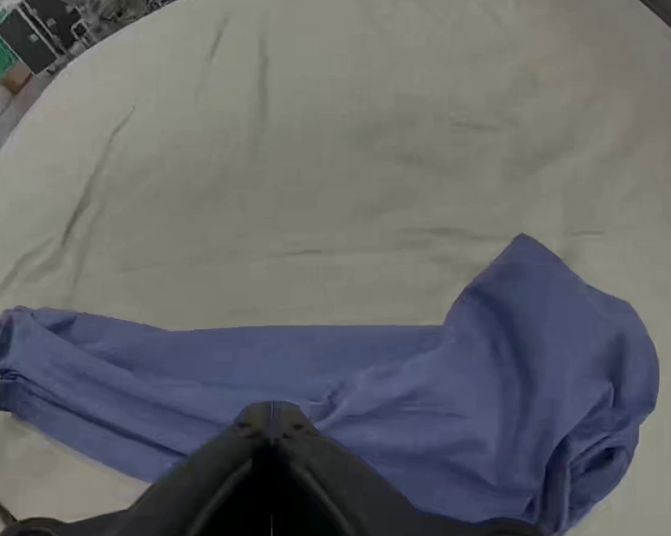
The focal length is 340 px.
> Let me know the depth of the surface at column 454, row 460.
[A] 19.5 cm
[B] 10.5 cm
[A] 19.5 cm
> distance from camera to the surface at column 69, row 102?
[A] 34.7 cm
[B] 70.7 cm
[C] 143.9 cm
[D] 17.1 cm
[B] 70.7 cm
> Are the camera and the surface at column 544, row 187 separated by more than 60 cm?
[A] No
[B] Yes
[A] No
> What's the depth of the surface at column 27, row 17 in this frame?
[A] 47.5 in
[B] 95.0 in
[B] 95.0 in
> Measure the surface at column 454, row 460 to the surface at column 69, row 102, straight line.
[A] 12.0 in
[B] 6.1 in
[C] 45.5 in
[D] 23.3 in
[C] 45.5 in
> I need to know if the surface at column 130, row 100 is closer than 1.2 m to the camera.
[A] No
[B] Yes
[B] Yes
